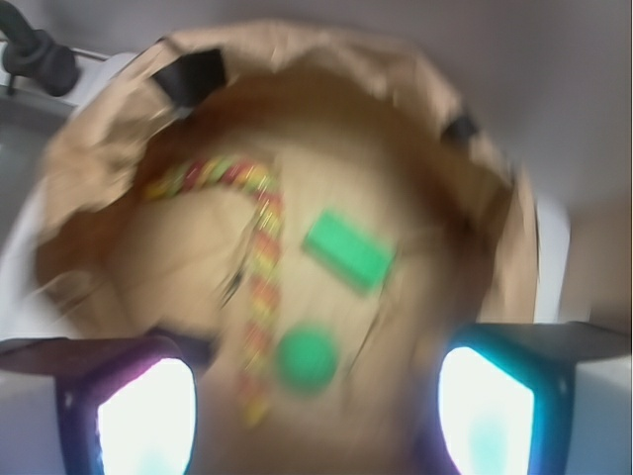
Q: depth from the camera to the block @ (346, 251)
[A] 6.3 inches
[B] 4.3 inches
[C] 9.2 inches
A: C
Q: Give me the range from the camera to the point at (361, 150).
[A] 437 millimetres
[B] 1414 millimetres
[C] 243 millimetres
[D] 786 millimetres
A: C
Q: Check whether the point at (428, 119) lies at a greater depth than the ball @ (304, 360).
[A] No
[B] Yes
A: A
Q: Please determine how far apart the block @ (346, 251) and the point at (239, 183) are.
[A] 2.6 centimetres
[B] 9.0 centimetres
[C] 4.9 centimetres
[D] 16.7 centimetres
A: B
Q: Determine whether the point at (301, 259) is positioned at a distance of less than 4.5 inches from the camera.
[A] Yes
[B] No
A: B
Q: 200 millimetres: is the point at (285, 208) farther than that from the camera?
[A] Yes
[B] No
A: A
